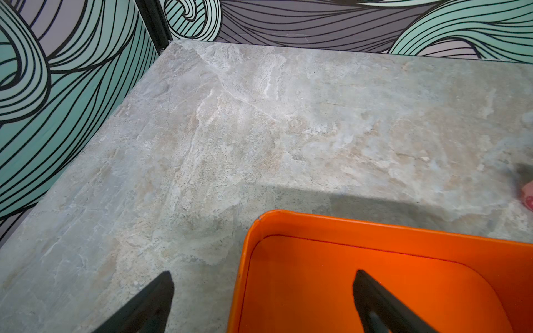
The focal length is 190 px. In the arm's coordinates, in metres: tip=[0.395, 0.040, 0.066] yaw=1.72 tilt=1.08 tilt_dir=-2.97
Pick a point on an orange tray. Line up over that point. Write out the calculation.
Orange tray: pixel (403, 239)
Spot straight below the gripper: (264, 290)
Offset right in the picture: about 0.092 m
Offset up in the picture: about 0.023 m
Picture right, in the arm's axes = (cos(yaw), sin(yaw)) = (cos(1.72), sin(1.72)) = (-0.149, 0.989)
Picture up, in the arm's axes = (-sin(yaw), cos(yaw)) = (-0.989, -0.149)
Move = offset right * picture right + offset up * picture up = 0.092 * (-0.149, 0.989) + 0.023 * (-0.989, -0.149) = (-0.036, 0.088) m
New position = tip + move = (0.395, 0.040) + (-0.036, 0.088) = (0.359, 0.128) m
Distance to move = sqrt((-0.036)^2 + 0.088^2) = 0.095 m
Lined up to begin with (within 0.02 m)? 0.095 >= 0.02, so no
